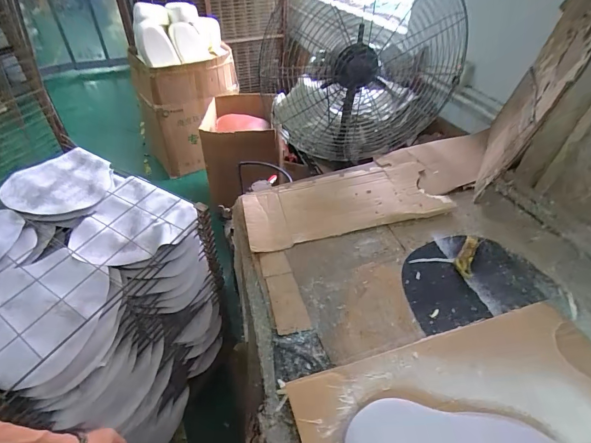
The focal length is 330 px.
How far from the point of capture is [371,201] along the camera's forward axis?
105.2cm

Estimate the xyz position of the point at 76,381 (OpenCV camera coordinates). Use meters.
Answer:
(-0.464, 0.339, 0.668)

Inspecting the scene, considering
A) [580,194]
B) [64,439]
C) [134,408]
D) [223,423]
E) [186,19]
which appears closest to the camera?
[64,439]

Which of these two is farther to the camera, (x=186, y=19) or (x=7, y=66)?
(x=186, y=19)

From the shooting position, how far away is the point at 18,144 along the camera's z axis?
102.6 centimetres

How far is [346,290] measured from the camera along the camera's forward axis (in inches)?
32.88

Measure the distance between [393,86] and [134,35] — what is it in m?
1.794

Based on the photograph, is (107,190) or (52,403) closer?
(52,403)

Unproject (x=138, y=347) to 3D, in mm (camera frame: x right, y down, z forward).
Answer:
(-428, 343, 874)

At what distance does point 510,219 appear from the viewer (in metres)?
1.009

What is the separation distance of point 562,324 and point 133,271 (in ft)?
3.243

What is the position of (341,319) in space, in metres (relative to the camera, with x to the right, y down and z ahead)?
(0.102, 0.226, 0.787)

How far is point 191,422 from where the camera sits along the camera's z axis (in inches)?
49.61

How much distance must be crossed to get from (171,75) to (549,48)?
1.993 meters

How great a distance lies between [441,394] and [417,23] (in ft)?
3.644

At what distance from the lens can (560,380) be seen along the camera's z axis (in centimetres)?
68.3

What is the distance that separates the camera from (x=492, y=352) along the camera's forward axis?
730mm

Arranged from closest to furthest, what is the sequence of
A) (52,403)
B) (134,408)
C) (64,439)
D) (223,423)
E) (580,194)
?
1. (64,439)
2. (52,403)
3. (134,408)
4. (580,194)
5. (223,423)

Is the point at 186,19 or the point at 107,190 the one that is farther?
the point at 186,19

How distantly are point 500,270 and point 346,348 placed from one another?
1.487ft

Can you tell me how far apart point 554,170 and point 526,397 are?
0.614m

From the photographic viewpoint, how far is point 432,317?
793 millimetres

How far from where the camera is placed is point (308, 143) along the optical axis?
1326 millimetres
